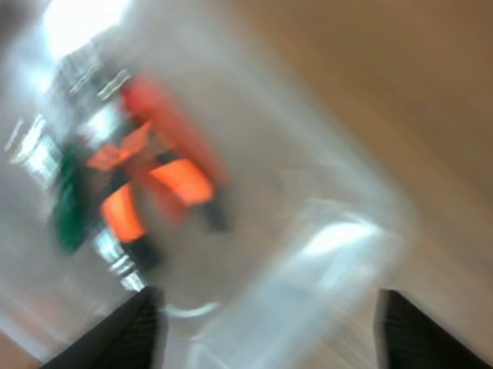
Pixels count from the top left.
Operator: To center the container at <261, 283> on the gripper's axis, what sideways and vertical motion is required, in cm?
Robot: The in-plane displacement from the gripper axis to the container at <261, 283> amounts to 0.7 cm left and 14.0 cm down.
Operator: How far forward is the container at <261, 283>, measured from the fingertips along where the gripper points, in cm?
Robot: Moving straight along its axis, the tool tip reaches the level of the container at <261, 283> after 16.7 cm.
